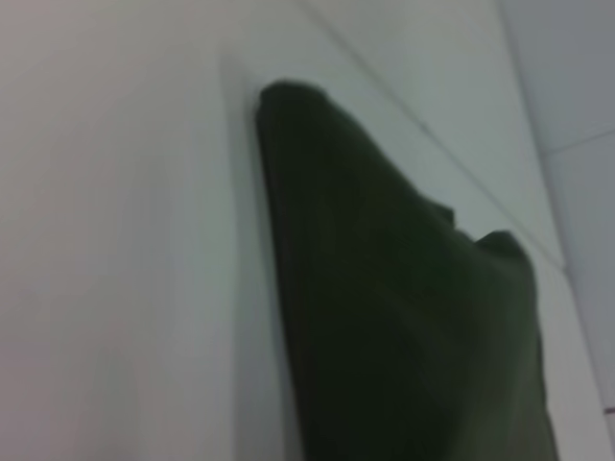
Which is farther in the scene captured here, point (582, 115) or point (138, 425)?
point (582, 115)

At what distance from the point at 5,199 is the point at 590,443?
2.100 feet

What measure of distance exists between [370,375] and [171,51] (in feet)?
0.468

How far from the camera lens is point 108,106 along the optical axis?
0.675 ft

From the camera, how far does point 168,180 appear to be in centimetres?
21.9

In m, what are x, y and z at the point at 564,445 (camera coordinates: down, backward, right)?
(0.187, -0.552, 0.222)

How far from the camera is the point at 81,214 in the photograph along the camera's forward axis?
184 mm

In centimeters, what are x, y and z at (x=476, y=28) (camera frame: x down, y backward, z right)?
(-25.2, -80.2, 21.1)

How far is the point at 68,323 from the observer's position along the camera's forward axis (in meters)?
0.169

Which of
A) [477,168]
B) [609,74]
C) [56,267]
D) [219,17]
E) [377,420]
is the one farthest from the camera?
[609,74]

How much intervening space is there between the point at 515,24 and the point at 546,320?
526 mm

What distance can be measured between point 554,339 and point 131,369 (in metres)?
0.562

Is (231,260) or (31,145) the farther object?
(231,260)

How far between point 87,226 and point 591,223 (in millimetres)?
777

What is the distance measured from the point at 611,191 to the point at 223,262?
28.70 inches

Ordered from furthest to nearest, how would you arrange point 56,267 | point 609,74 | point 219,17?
point 609,74 > point 219,17 > point 56,267

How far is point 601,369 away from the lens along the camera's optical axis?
0.774 metres

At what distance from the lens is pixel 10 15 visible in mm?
186

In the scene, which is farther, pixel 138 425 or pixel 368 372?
pixel 368 372

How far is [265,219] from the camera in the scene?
0.265m

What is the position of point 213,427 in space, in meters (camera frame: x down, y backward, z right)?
(0.063, -0.204, -0.030)

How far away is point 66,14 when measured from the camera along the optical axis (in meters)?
0.204

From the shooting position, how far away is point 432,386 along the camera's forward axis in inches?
9.12
